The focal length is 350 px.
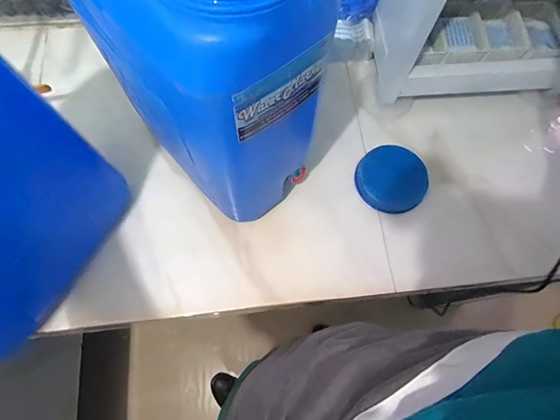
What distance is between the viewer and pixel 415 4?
530mm

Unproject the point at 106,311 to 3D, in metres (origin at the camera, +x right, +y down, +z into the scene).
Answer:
(-0.275, 0.161, 0.559)

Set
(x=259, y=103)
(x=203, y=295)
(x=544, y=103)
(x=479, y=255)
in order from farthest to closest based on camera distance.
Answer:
(x=544, y=103) → (x=479, y=255) → (x=203, y=295) → (x=259, y=103)

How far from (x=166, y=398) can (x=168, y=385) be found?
0.155ft

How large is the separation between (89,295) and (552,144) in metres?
0.878

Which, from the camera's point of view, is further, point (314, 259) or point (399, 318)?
point (399, 318)

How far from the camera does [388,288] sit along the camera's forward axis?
1.828ft

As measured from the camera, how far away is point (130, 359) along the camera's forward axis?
1.391 metres

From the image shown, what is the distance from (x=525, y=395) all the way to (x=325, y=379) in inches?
7.24

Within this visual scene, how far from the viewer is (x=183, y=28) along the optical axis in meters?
0.247

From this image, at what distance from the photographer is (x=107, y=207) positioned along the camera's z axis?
1.798 feet

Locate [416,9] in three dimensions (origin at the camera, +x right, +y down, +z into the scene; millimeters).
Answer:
(204, -299, 525)

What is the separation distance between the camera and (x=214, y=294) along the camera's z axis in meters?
0.559

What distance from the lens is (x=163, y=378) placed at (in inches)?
57.55

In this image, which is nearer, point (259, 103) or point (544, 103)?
point (259, 103)

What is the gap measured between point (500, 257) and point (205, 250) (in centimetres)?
50.9

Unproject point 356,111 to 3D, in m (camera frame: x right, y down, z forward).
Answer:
(0.147, -0.189, 0.675)

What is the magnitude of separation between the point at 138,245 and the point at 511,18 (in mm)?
759

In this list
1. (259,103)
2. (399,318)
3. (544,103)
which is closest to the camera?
(259,103)

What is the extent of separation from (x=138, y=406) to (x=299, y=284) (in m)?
1.172

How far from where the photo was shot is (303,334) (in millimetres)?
1358

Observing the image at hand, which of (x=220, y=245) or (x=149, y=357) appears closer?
(x=220, y=245)

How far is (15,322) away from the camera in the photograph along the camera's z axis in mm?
496
